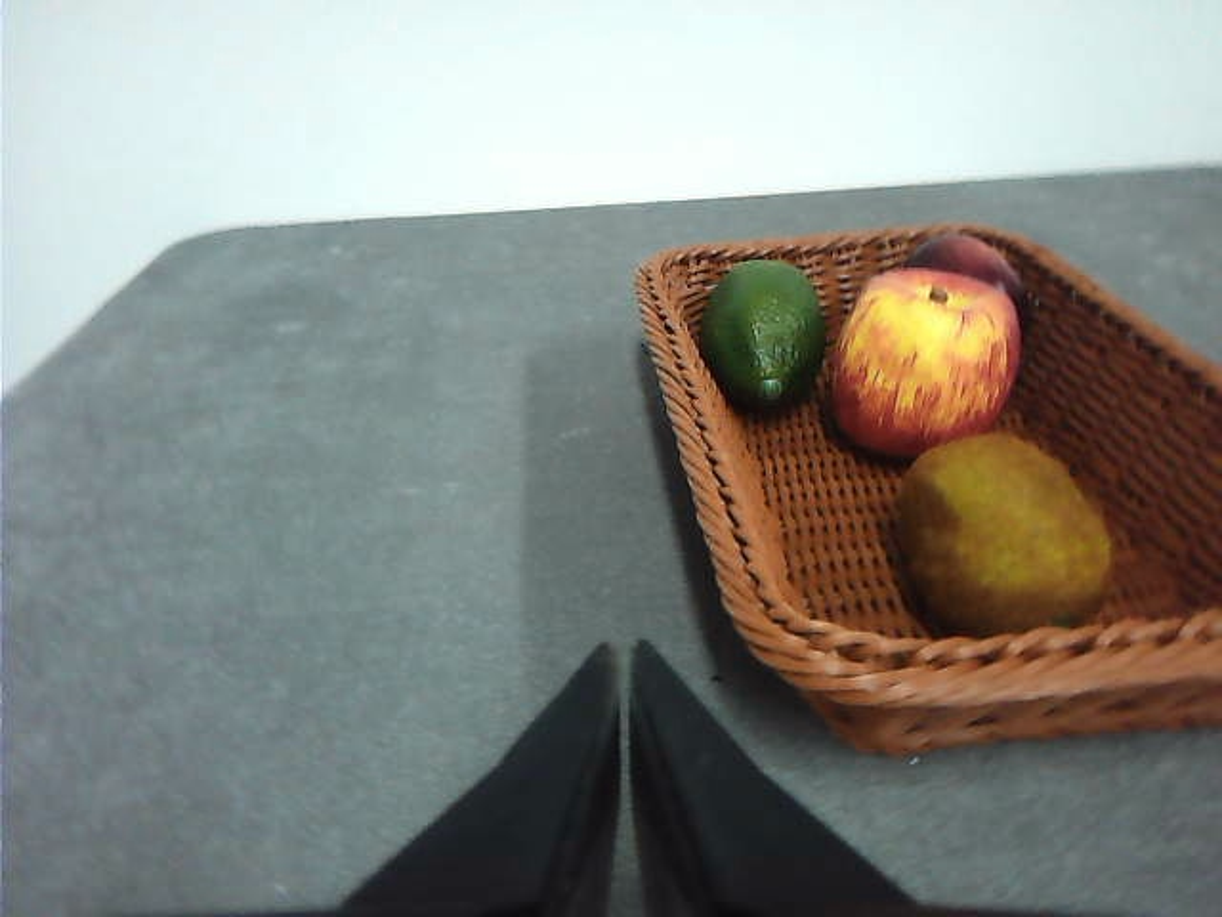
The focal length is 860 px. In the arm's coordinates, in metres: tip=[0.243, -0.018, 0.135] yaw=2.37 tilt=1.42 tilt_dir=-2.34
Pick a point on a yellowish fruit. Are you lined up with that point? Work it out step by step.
Yellowish fruit: pixel (1007, 533)
Where the gripper would land if it went straight down: below the picture
Gap right in the picture: about 0.107 m
Gap up in the picture: about 0.115 m
Picture right, in the arm's axes = (cos(yaw), sin(yaw)) = (cos(2.37), sin(2.37)) = (-0.717, 0.697)
Picture up, in the arm's axes = (-sin(yaw), cos(yaw)) = (-0.697, -0.717)
Move = gap right * picture right + gap up * picture up = 0.107 * (-0.717, 0.697) + 0.115 * (-0.697, -0.717) = (-0.157, -0.008) m
New position = tip + move = (0.243, -0.018) + (-0.157, -0.008) = (0.086, -0.026) m
Length of the move = sqrt((-0.157)^2 + (-0.008)^2) = 0.157 m
Lined up (within 0.02 m)? 0.157 >= 0.02, so no
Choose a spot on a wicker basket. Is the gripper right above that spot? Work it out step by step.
Wicker basket: pixel (764, 575)
Where the gripper would land if it went straight down: below the picture
Gap right in the picture: about 0.032 m
Gap up in the picture: about 0.086 m
Picture right, in the arm's axes = (cos(yaw), sin(yaw)) = (cos(2.37), sin(2.37)) = (-0.717, 0.697)
Picture up, in the arm's axes = (-sin(yaw), cos(yaw)) = (-0.697, -0.717)
Move = gap right * picture right + gap up * picture up = 0.032 * (-0.717, 0.697) + 0.086 * (-0.697, -0.717) = (-0.083, -0.039) m
New position = tip + move = (0.243, -0.018) + (-0.083, -0.039) = (0.160, -0.057) m
Length of the move = sqrt((-0.083)^2 + (-0.039)^2) = 0.092 m
Lined up (within 0.02 m)? 0.092 >= 0.02, so no
